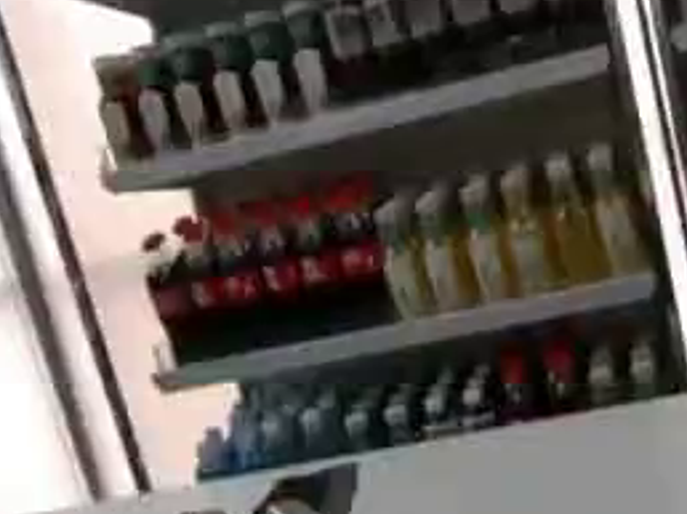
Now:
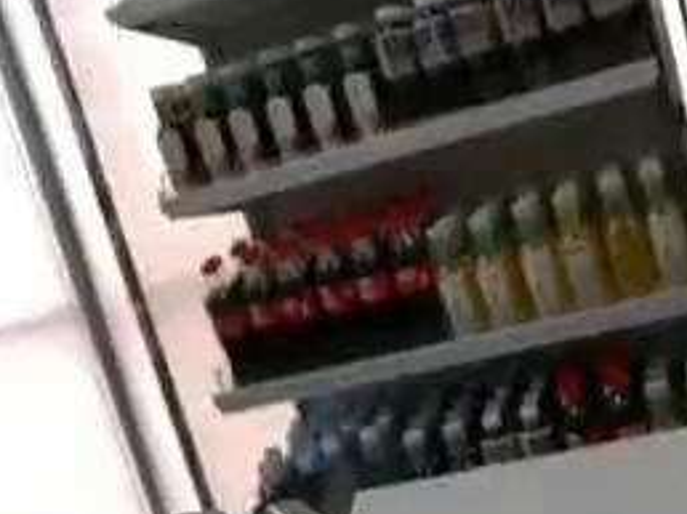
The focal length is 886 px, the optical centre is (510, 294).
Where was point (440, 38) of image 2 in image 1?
[392, 18]
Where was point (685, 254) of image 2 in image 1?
[632, 243]
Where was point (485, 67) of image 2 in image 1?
[436, 49]
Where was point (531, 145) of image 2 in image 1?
[478, 127]
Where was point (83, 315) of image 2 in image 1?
[20, 291]
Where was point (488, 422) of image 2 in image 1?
[431, 405]
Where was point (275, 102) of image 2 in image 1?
[223, 77]
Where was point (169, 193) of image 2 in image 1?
[110, 166]
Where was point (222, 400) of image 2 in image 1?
[162, 379]
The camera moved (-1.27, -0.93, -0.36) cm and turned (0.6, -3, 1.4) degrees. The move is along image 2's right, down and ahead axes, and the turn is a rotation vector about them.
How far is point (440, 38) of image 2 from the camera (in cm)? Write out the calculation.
Match in image 1: (392, 18)
Lens distortion: small
With the camera's turn undone = (392, 18) rotated by (-0.6, 3, -1.4) degrees = (433, 32)
Disparity in x = 433 − 440 = -7 px, too small to triangulate
Depth ≈ 142.9 cm
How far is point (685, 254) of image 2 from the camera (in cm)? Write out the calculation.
Match in image 1: (632, 243)
Lens distortion: small
With the camera's turn undone = (632, 243) rotated by (-0.6, 3, -1.4) degrees = (678, 248)
Disparity in x = 678 − 685 = -7 px, too small to triangulate
Depth ≈ 138.6 cm
